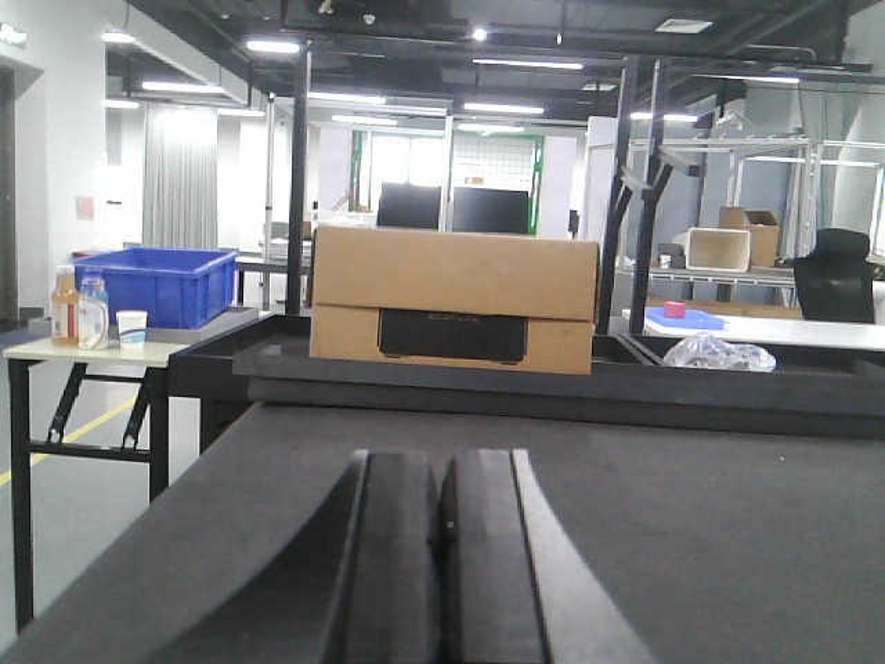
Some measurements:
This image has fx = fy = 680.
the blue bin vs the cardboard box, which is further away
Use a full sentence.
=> From the camera's viewpoint, the farther of the blue bin and the cardboard box is the blue bin.
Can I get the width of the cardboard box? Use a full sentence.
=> To fit around the cardboard box, the fingers should spread 0.23 m.
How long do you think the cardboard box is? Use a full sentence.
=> The longest visible dimension of the cardboard box is 0.45 m.
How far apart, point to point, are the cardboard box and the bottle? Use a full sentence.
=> The distance from the cardboard box to the bottle is 1.06 m.
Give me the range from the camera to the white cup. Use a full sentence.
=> The estimated depth of the white cup from the camera is 1.64 m.
